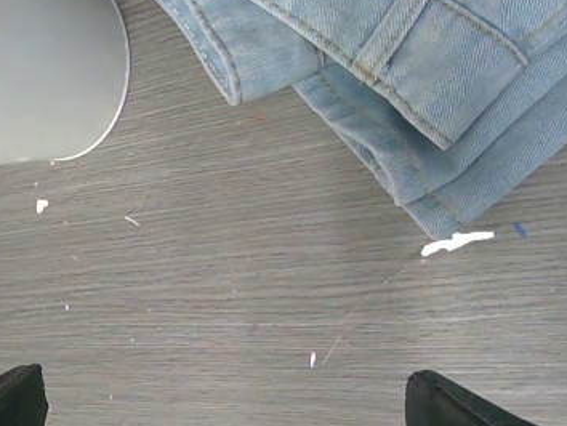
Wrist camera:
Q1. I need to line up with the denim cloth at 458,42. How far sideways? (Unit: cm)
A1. right 8.3 centimetres

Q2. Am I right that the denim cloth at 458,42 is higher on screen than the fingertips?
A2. yes

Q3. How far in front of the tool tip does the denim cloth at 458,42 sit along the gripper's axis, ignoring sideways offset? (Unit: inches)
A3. approx. 5.3 inches

